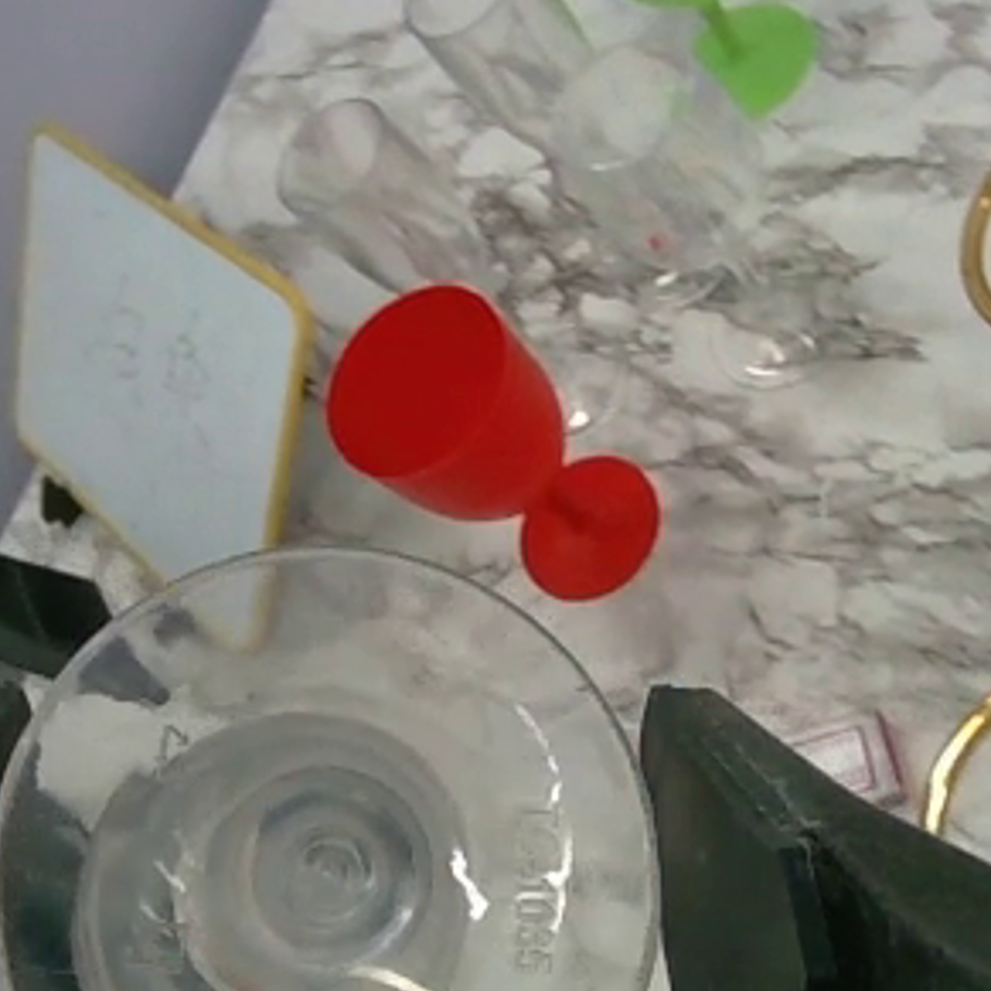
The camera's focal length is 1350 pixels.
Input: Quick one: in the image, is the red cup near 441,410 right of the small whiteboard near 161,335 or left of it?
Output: right
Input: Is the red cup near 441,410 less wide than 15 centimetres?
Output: yes
